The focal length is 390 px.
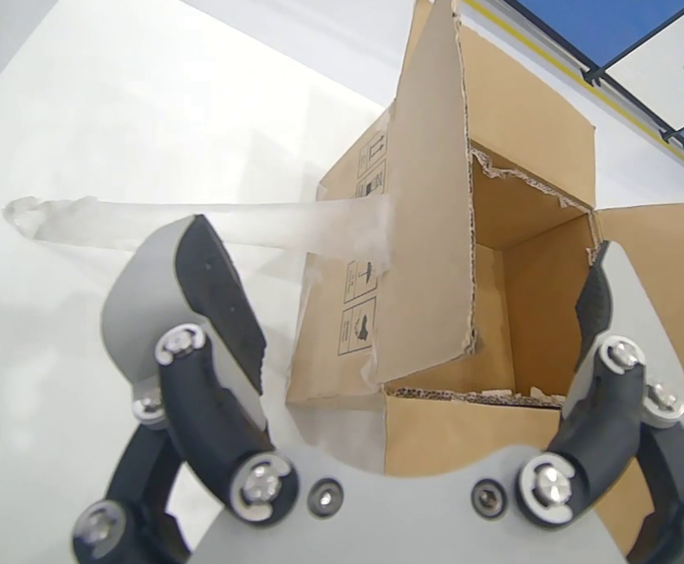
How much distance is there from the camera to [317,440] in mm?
376

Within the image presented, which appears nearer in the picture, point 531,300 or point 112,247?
point 112,247

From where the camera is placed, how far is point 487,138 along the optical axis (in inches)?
13.96

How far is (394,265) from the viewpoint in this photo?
0.243 m

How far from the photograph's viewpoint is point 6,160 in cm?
32.1

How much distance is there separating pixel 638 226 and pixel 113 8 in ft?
2.077

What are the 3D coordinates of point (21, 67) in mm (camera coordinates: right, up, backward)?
(-275, 182, -338)

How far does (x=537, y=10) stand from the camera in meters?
2.110

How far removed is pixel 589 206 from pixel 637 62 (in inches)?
123.69

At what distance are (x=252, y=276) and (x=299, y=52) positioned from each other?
1.209 metres

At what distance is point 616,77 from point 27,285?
3623mm

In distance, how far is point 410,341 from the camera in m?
0.182

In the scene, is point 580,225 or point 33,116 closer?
point 33,116

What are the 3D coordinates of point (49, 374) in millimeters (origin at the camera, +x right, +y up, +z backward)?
(-202, -63, -306)

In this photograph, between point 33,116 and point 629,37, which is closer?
point 33,116

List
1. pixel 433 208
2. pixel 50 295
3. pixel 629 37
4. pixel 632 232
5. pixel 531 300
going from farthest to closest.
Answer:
pixel 629 37
pixel 531 300
pixel 632 232
pixel 50 295
pixel 433 208

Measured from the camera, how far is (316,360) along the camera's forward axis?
33.1 centimetres

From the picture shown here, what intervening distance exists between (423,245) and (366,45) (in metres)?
1.568

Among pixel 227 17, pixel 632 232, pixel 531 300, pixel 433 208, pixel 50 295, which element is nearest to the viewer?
pixel 433 208

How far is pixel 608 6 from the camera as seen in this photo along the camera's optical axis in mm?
2013

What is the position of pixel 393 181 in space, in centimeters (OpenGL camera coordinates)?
(3.6, 7.1, -26.5)

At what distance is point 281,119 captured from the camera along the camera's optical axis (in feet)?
1.472

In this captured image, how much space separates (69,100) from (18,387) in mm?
235
